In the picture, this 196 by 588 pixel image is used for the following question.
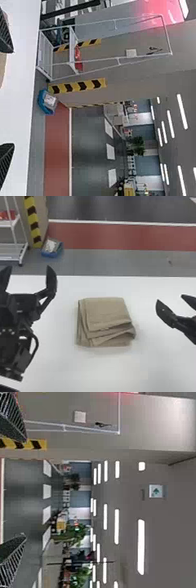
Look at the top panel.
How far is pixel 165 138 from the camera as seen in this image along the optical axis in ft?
32.36

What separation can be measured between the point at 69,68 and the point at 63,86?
27.6 centimetres

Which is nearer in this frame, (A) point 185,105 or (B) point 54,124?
(B) point 54,124

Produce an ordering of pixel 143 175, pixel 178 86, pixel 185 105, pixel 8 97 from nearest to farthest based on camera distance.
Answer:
1. pixel 8 97
2. pixel 178 86
3. pixel 185 105
4. pixel 143 175

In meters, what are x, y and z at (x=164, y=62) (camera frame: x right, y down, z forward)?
(0.776, -0.418, 2.143)

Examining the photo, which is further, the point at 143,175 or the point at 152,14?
the point at 143,175

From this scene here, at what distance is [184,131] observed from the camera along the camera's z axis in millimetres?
6304

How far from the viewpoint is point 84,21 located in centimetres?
258.6

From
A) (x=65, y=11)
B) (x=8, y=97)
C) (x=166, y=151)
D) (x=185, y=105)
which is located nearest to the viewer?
(x=8, y=97)

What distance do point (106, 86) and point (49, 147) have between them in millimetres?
1107

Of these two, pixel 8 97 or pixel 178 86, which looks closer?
pixel 8 97

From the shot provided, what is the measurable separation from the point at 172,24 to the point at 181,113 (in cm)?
443.6

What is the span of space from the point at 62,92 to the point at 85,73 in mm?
404

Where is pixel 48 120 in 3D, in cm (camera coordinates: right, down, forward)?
(-68.5, 31.0, 240.4)

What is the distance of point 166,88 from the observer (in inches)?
98.66

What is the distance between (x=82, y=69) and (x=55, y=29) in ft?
3.50

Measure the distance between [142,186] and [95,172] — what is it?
10.36 m

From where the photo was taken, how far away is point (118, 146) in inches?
377.88

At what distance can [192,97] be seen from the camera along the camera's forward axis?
504.0 cm

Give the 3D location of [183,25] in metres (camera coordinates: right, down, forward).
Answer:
(1.048, -0.894, 2.260)

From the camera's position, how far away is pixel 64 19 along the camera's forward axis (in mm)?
2867

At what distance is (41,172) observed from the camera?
2.06m

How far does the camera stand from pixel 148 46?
7.462ft
